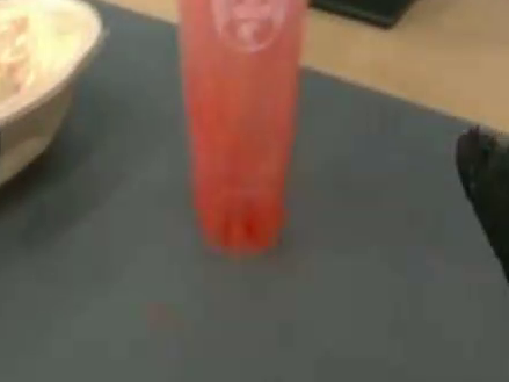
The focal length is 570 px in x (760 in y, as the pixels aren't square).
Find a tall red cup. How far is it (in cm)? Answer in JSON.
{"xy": [242, 76], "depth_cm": 28.8}
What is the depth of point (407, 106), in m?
0.449
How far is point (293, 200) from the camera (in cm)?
37.2
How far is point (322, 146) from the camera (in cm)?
41.3
